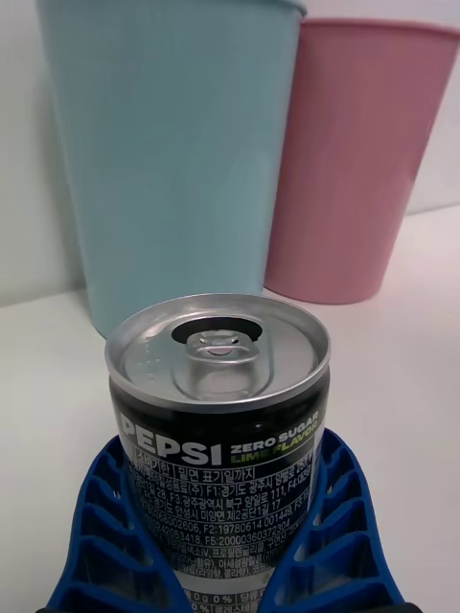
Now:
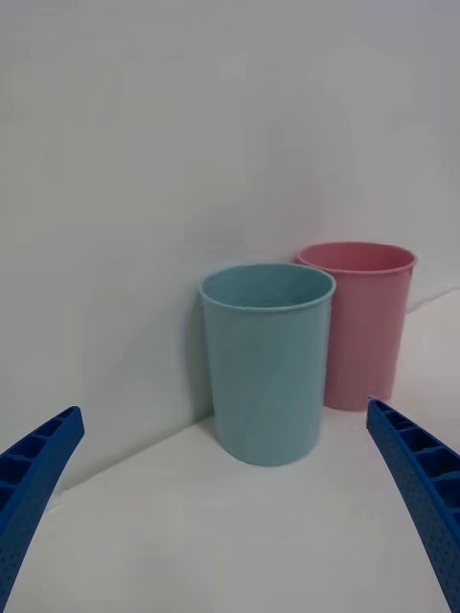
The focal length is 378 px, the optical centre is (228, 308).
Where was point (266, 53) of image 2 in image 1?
out of view
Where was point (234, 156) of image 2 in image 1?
out of view
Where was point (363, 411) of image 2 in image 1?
[331, 308]
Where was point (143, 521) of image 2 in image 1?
out of view
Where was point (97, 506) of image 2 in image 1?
out of view
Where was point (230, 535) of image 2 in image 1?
[39, 453]
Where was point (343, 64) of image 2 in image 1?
out of view
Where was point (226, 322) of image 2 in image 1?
[66, 35]
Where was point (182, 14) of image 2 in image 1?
out of view
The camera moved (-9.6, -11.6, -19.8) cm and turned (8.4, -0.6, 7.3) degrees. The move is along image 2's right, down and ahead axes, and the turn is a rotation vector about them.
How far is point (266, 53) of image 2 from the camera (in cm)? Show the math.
Same point in image 1: out of view, so can't triangulate
Depth by eye: about 46.0 cm
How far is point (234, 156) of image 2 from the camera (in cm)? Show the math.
Same point in image 1: out of view, so can't triangulate
Depth by eye: about 47.5 cm
